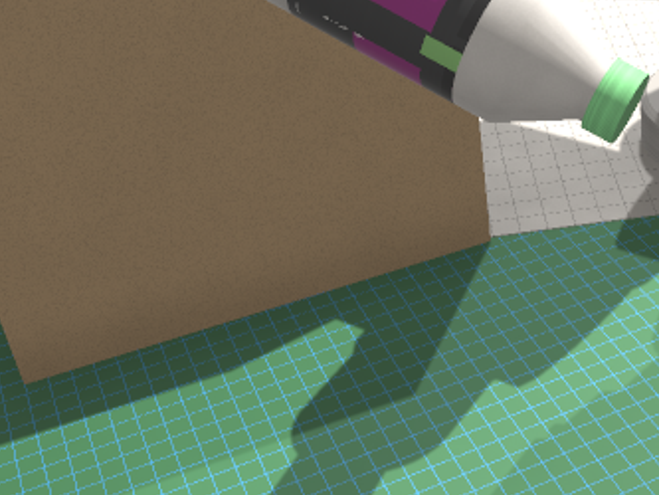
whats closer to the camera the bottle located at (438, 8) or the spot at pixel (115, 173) the bottle located at (438, 8)
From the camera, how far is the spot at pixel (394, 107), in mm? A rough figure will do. 660 millimeters
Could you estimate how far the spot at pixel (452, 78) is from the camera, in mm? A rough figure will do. 466 millimeters
